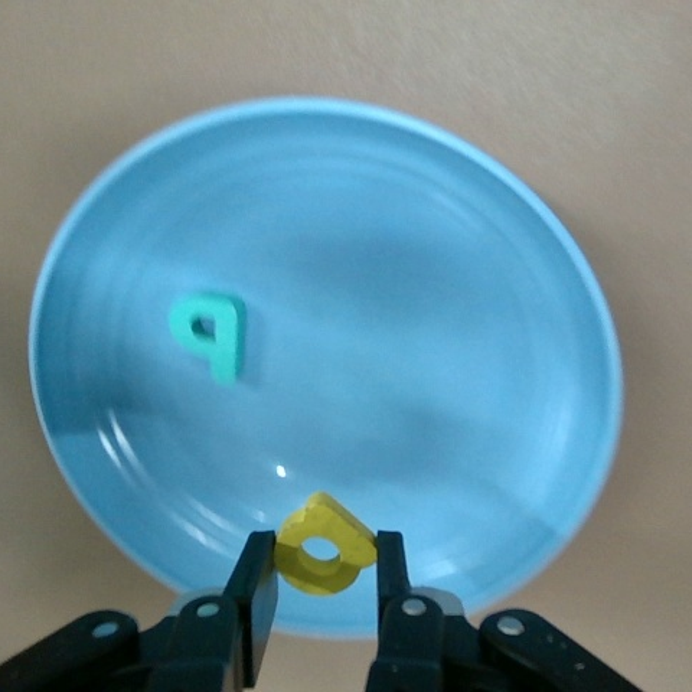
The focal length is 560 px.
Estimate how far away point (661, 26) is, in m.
0.16
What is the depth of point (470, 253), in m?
0.18
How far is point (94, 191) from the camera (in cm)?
16.4
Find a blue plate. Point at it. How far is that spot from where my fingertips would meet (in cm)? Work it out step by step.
Where the fingertips would meet: pixel (324, 563), depth ≈ 16.4 cm
Blue plate: pixel (443, 290), depth ≈ 18.9 cm
Ahead = object depth - fingertip depth = 18.9 - 16.4 = 2.5 cm
Right of the fingertips ≈ 3.9 cm
Down from the fingertips ≈ -8.3 cm
Distance = √(ahead² + right² + down²) = √(2.5² + 3.9² + (-8.3)²) = 9.5 cm
